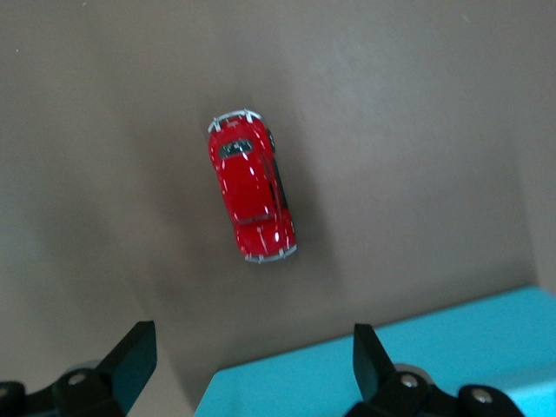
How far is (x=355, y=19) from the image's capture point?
0.23 meters

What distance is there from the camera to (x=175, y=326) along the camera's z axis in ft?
0.99

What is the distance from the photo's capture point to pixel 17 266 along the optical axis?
0.971ft

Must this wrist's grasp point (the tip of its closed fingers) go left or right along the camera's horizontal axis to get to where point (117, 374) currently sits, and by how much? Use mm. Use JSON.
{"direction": "left", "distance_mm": 45}

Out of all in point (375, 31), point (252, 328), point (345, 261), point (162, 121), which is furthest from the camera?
point (252, 328)

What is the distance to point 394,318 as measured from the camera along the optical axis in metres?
0.29

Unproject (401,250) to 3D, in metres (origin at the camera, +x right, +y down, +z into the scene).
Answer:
(0.099, 0.033, 0.273)

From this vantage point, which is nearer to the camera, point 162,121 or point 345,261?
point 162,121

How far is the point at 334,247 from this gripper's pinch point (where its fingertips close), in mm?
128

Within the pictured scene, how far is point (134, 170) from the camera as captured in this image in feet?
0.88

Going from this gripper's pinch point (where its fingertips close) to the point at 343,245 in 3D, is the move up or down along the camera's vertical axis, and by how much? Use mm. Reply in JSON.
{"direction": "up", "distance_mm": 31}

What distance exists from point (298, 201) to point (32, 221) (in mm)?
227

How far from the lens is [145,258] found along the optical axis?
0.29 meters

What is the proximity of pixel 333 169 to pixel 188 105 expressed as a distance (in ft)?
0.39

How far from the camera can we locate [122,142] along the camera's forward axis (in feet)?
0.86

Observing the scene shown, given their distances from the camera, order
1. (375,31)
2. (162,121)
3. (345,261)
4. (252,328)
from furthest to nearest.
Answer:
(252,328)
(345,261)
(162,121)
(375,31)

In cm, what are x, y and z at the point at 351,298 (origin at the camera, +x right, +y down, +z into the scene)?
(6.1, 7.5, 28.6)

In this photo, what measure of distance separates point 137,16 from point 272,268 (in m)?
0.22

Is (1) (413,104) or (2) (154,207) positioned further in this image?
(2) (154,207)

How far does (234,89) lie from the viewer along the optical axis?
0.25m

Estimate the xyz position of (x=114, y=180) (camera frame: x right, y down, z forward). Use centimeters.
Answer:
(-13.4, -2.4, 27.1)

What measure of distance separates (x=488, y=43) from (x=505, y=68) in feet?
0.07

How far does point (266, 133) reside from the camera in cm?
24.4

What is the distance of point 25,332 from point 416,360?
13.54 inches

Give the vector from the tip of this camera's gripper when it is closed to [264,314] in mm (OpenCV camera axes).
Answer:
(-3, 31, 130)

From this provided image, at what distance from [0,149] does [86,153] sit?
7.2 centimetres
